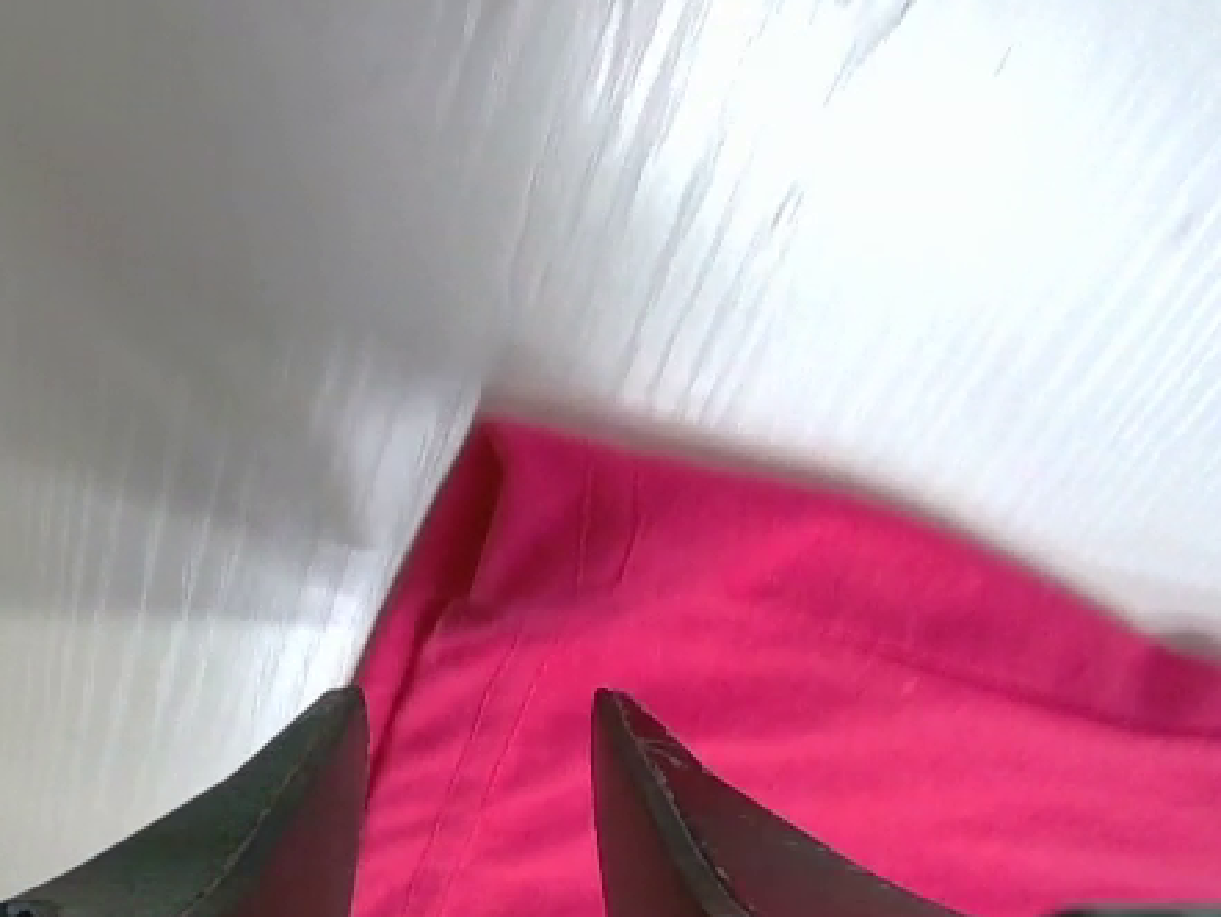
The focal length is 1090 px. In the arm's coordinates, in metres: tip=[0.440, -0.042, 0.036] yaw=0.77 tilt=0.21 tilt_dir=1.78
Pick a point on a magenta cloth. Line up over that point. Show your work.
Magenta cloth: pixel (912, 697)
Going straight down, the gripper lands at: (465, 637)
Error right in the image ≈ 0.072 m
Error up in the image ≈ -0.017 m
Image right, in the arm's axes = (cos(yaw), sin(yaw)) = (cos(0.77), sin(0.77)) = (0.718, 0.696)
Image up, in the arm's axes = (-sin(yaw), cos(yaw)) = (-0.696, 0.718)
Move = error right × image right + error up × image up = 0.072 × (0.718, 0.696) + (-0.017) × (-0.696, 0.718) = (0.064, 0.038) m
Goal = tip + move = (0.440, -0.042) + (0.064, 0.038) = (0.504, -0.004) m
Distance to move = √(0.064² + 0.038²) = 0.074 m
Lined up before moving (within 0.02 m)? 0.074 ≥ 0.02, so no
